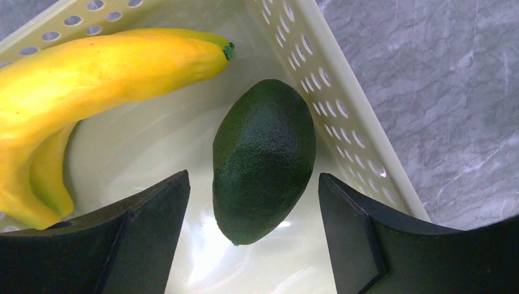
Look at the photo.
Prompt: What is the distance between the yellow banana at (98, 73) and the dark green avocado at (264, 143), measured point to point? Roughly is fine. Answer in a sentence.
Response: A string stretched from the yellow banana at (98, 73) to the dark green avocado at (264, 143) would measure 78 mm.

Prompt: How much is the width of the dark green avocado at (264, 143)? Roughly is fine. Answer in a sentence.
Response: Edge to edge, the dark green avocado at (264, 143) spans 53 mm.

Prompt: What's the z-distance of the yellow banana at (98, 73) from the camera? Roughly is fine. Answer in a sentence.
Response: Judging by eye, the yellow banana at (98, 73) is 112 mm from the camera.

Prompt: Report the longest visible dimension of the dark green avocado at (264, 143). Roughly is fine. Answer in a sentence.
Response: Judging from the image, the dark green avocado at (264, 143) is about 84 mm long.

